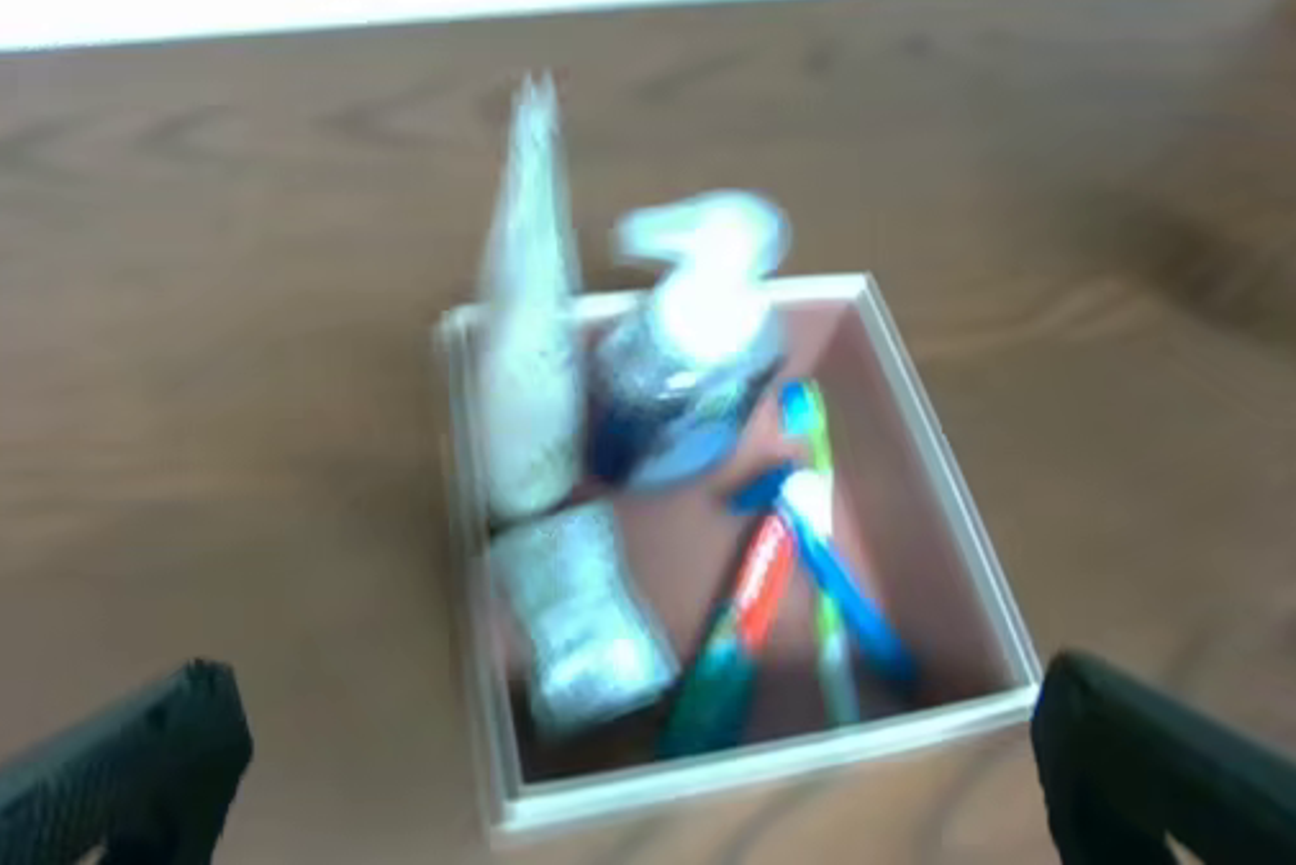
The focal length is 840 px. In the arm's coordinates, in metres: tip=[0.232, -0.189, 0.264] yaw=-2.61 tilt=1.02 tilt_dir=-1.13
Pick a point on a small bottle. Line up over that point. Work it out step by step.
Small bottle: at (691, 352)
Where the gripper would land: (517, 857)
Gap right in the picture ≈ 0.050 m
Gap up in the picture ≈ 0.164 m
Picture right, in the arm's axes = (cos(yaw), sin(yaw)) = (cos(-2.61), sin(-2.61)) = (-0.862, -0.507)
Picture up, in the arm's axes = (-sin(yaw), cos(yaw)) = (0.507, -0.862)
Move = gap right * picture right + gap up * picture up = 0.050 * (-0.862, -0.507) + 0.164 * (0.507, -0.862) = (0.040, -0.167) m
New position = tip + move = (0.232, -0.189) + (0.040, -0.167) = (0.272, -0.356) m
Distance to move = sqrt(0.040^2 + (-0.167)^2) = 0.172 m
Lined up before moving (within 0.02 m)? 0.172 >= 0.02, so no
